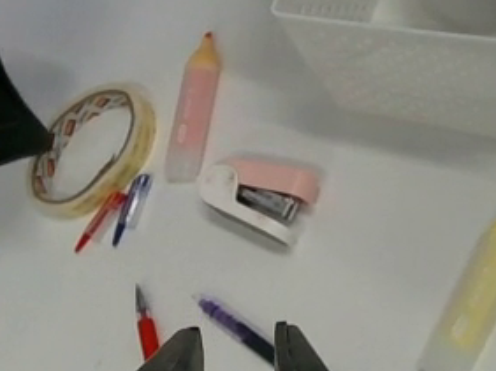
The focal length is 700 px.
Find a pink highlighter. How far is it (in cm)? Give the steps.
Position in the image: (201, 71)
Edges: (179, 181), (211, 33)
Apparent span = √((211 − 179)² + (181 − 33)²) = 151 px
True span ≈ 10.3 cm
Distance = focal length × true span ÷ apparent span = 700 × 10.3 ÷ 151 = 47.7 cm
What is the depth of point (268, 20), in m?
0.453
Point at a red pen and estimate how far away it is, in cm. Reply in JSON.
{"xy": [115, 197], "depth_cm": 45.8}
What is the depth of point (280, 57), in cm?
44.1
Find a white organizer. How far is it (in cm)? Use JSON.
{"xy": [382, 60], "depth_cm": 32.6}
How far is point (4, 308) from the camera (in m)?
0.477
